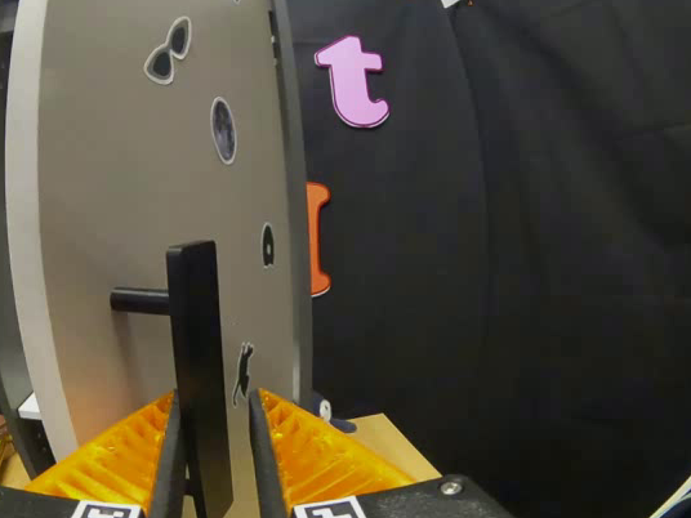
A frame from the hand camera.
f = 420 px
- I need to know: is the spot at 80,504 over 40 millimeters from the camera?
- yes
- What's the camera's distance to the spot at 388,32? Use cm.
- Roughly 104.9 centimeters.
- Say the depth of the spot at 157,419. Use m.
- Somewhere near 0.119 meters.
